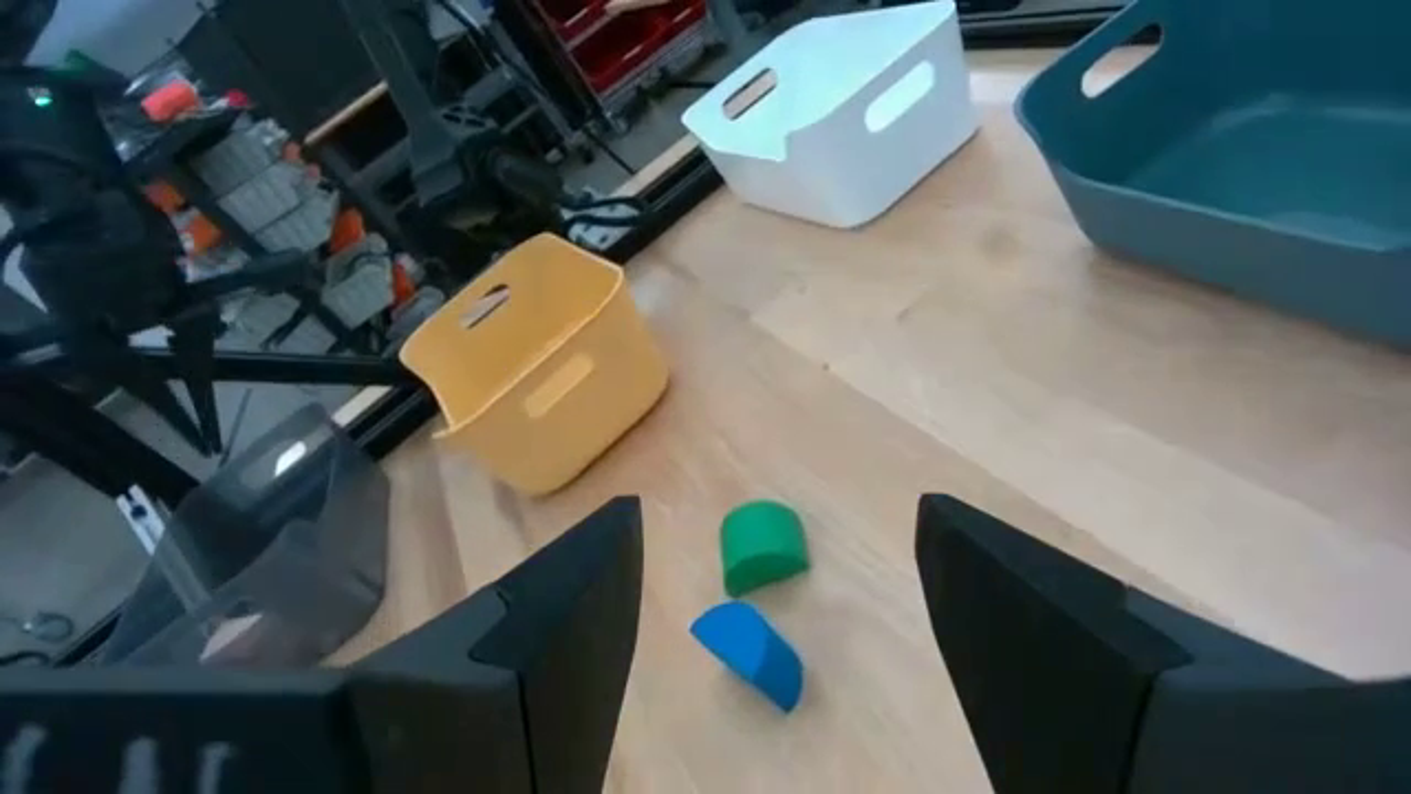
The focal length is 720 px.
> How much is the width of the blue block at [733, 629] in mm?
20 mm
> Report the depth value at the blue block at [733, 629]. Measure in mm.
259 mm
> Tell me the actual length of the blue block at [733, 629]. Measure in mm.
43 mm
